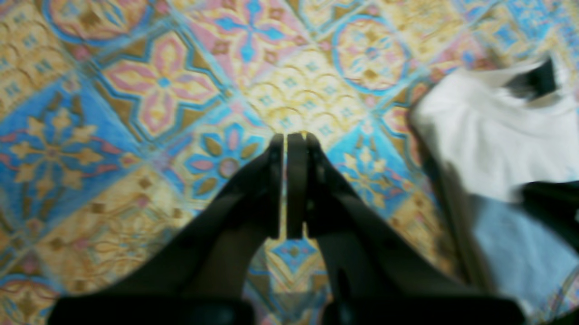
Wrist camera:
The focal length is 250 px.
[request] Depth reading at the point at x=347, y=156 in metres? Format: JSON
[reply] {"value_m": 0.230}
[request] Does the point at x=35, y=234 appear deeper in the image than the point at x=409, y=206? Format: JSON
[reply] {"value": false}
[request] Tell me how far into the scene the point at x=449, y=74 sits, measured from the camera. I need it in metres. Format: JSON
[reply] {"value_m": 0.273}
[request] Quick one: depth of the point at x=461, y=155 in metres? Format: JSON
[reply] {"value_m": 0.259}
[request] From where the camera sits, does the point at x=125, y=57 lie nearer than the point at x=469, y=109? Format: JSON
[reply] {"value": true}
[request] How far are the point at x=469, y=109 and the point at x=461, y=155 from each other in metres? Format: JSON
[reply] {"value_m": 0.056}
